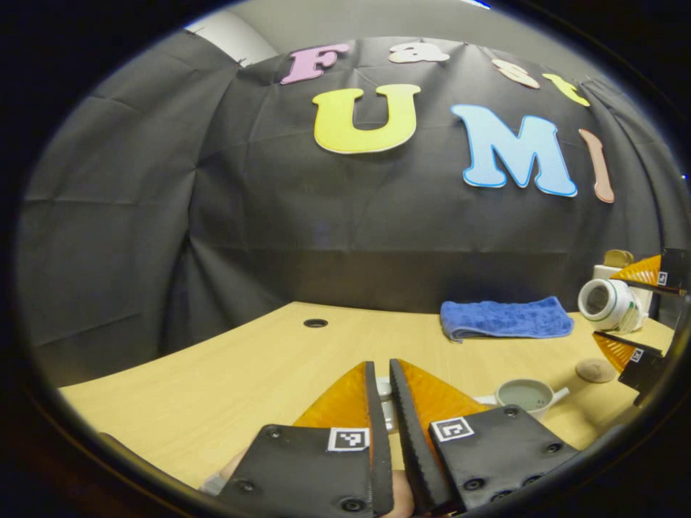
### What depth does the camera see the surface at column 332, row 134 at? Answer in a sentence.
It's about 23.5 in away.

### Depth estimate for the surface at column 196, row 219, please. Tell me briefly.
Depth: 26.3 in.

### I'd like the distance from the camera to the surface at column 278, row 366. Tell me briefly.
Close to 12.4 in.

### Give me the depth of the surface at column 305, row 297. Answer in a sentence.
I'd estimate 27.6 in.

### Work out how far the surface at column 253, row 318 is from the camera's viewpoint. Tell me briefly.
Estimated at 28.6 in.

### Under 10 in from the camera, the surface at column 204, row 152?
No

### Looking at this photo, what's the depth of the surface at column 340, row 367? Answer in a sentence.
I'd estimate 12.8 in.

